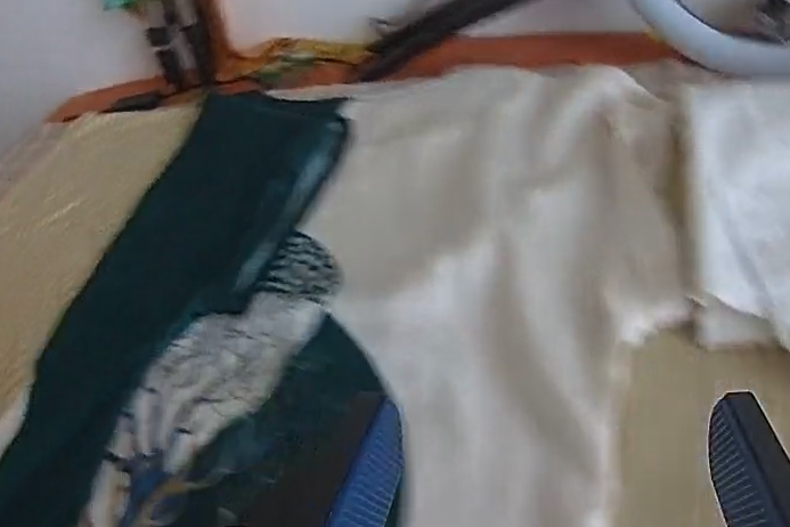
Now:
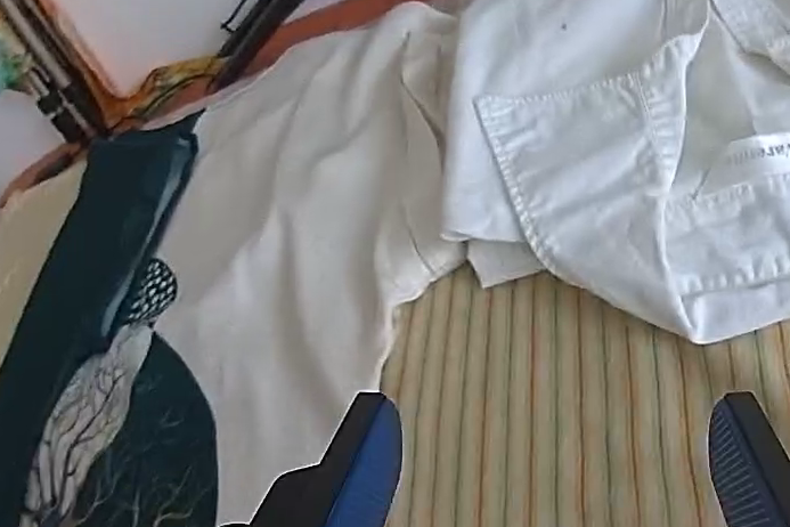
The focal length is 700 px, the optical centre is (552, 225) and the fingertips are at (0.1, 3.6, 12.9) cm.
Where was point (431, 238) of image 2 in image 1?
[668, 293]
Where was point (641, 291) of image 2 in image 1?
out of view
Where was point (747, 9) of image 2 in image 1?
out of view
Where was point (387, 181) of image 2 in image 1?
[603, 228]
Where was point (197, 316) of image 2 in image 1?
[389, 310]
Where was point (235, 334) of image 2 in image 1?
[434, 337]
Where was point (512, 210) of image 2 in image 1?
[758, 288]
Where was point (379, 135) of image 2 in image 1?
[588, 183]
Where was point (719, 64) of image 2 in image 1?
out of view
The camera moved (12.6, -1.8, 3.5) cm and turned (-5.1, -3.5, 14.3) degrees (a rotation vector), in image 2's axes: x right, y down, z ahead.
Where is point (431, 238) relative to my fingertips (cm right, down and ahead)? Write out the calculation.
Match in image 1: (668, 293)
Lens distortion: small
Without the rotation = (668, 293) rotated by (5.1, 3.5, -14.3) degrees = (717, 195)
Disparity in x = 717 - 431 = 286 px
Pixels from centre = 717 - 552 = 165 px
Depth = (focal length * move right - pixels from centre * move ahead) / disparity = (700 * 12.6 - 165 * 3.5) / 286 = (8820 - 577.5) / 286 = 8242.5 / 286 = 28.8 cm
Right of the camera = (x - centre x) * depth / focal length = (431 - 552) * 28.8 / 700 = -5.0 cm
Down from the camera = (y - centre y) * depth / focal length = (238 - 225) * 28.8 / 700 = 0.5 cm
Offset = (right, down, depth) - fingertips = (-5.0, 0.5, 28.8) - (0.1, 3.6, 12.9) = (-5.1, -3.1, 15.9) cm
Would closing now pinch that exact spot? no
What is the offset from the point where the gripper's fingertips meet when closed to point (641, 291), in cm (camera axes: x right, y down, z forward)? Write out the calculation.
Match in image 1: out of view, so can't triangulate
Estimated depth ≈ 23.1 cm
Right of the camera = (x - centre x) * depth / focal length = (641 - 552) * 23.1 / 700 = 2.9 cm
Down from the camera = (y - centre y) * depth / focal length = (291 - 225) * 23.1 / 700 = 2.2 cm
Offset = (right, down, depth) - fingertips = (2.9, 2.2, 23.1) - (0.1, 3.6, 12.9) = (2.8, -1.4, 10.2) cm
Would closing now pinch that exact spot? no
